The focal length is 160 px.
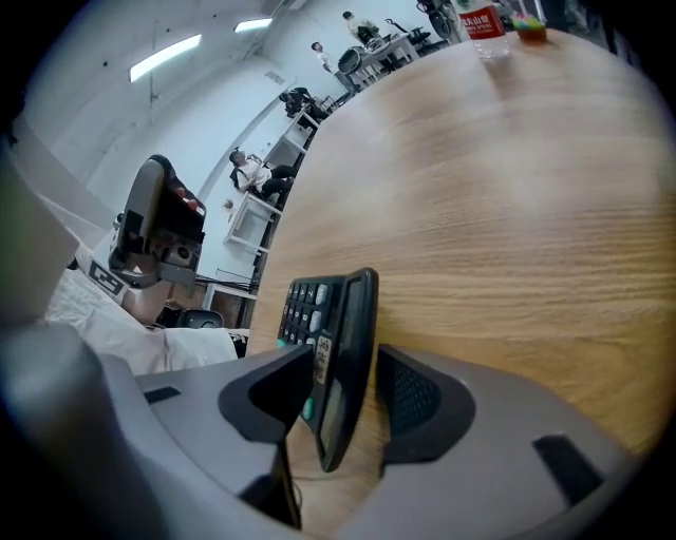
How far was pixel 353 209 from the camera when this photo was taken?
183 millimetres

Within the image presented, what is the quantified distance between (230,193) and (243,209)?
0.656 m

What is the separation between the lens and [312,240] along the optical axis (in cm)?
22.4

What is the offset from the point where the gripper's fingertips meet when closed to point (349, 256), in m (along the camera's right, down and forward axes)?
(0.015, -0.064, 0.059)

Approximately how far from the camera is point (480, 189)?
90 mm

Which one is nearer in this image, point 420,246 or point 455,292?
point 455,292

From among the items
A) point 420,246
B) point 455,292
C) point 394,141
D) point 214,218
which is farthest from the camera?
point 214,218

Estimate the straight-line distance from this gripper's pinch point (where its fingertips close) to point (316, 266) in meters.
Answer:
0.109

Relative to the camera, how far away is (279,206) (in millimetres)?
3164

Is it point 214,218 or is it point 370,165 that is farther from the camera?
point 214,218

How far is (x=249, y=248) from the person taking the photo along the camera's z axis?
2.788 meters

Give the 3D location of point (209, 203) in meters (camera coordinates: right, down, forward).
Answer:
(-2.319, -1.136, 2.217)

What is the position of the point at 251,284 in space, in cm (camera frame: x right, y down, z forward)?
(-169.0, 31.5, 276.2)

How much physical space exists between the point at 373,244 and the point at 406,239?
0.032 m

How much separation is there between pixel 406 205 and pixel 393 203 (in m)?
0.015

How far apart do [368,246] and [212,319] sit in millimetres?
1979

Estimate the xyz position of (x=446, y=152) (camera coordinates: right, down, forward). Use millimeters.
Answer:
(99, -109, 115)

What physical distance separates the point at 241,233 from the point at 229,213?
0.431 metres

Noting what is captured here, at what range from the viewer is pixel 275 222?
10.349ft

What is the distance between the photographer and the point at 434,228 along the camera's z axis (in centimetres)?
11.1

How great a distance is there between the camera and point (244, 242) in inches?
100.59

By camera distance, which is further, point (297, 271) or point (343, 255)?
point (297, 271)

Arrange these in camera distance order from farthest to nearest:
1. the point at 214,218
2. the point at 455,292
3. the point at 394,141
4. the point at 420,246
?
the point at 214,218 → the point at 394,141 → the point at 420,246 → the point at 455,292

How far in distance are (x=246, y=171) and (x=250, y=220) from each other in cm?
95.3

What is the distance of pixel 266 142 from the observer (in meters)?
2.930

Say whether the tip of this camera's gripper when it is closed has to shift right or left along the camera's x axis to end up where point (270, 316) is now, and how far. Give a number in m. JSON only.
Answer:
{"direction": "left", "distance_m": 0.111}
